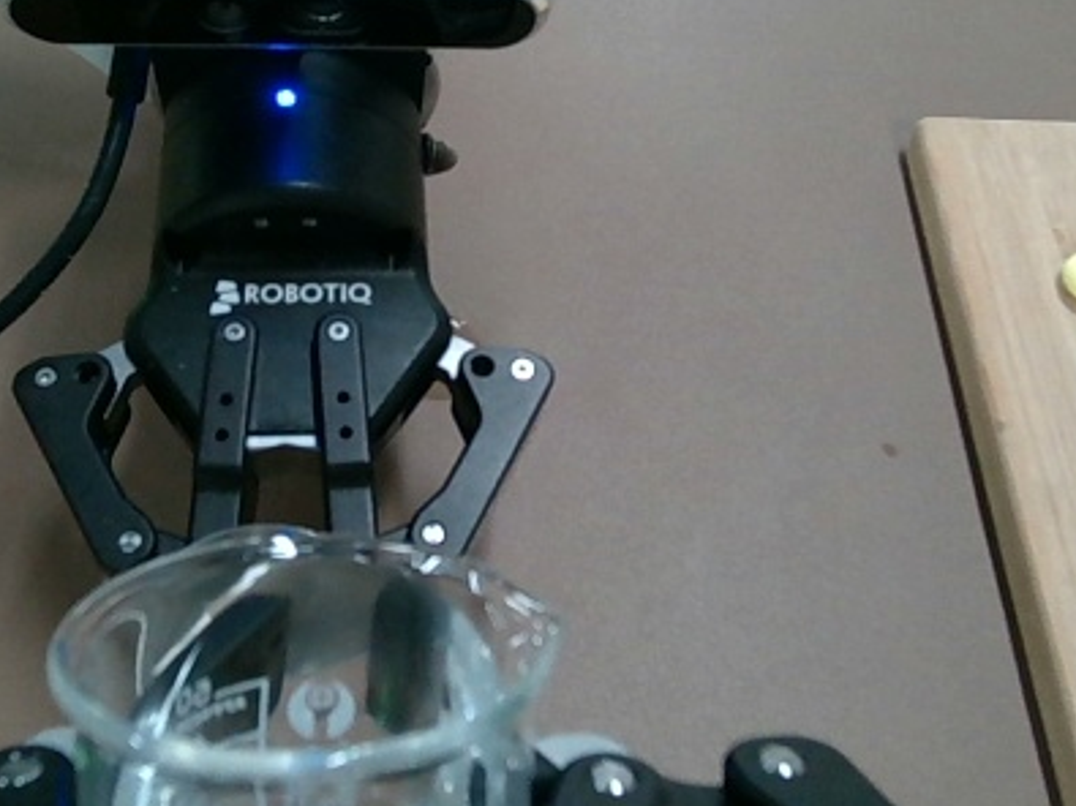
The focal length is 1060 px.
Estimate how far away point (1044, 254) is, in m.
0.346
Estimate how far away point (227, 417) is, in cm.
22.0
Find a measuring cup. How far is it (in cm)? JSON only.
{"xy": [295, 703], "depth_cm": 13.4}
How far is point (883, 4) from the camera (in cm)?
44.3
